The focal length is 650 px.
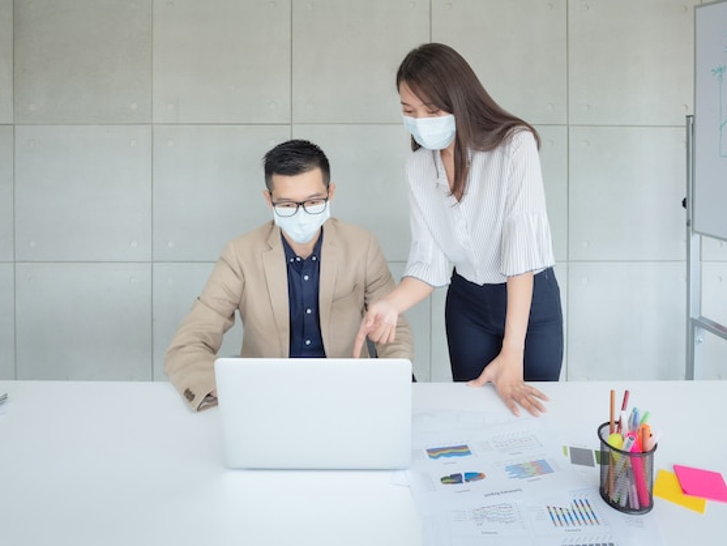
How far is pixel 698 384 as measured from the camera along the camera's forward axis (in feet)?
5.09

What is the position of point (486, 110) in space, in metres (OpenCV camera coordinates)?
(0.31, -0.41, 1.63)

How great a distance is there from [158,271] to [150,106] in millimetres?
776

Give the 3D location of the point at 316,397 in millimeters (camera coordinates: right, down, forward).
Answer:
(-78, 207, 1089)

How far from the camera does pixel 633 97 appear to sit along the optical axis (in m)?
3.09

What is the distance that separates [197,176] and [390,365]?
228cm

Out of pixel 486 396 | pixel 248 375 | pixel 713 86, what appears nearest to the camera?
pixel 248 375

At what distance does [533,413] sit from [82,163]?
8.38 ft

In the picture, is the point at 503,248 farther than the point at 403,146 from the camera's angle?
No

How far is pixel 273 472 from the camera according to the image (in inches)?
45.4

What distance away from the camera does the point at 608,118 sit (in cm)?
310

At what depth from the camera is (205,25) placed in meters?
3.05

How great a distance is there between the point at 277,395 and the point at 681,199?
271cm

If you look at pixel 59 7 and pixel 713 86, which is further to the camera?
pixel 59 7

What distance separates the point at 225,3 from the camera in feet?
9.98

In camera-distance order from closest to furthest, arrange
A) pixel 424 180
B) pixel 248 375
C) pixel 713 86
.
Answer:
pixel 248 375 → pixel 424 180 → pixel 713 86

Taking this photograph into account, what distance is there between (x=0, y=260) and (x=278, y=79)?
1.60 meters

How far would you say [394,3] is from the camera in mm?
3034

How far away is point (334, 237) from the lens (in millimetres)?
1997

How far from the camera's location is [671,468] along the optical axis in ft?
3.74

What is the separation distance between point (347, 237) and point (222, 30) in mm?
1568

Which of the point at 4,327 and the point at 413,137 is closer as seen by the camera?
the point at 413,137

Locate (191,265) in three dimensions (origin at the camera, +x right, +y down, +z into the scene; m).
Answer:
(-0.83, -0.03, 3.15)
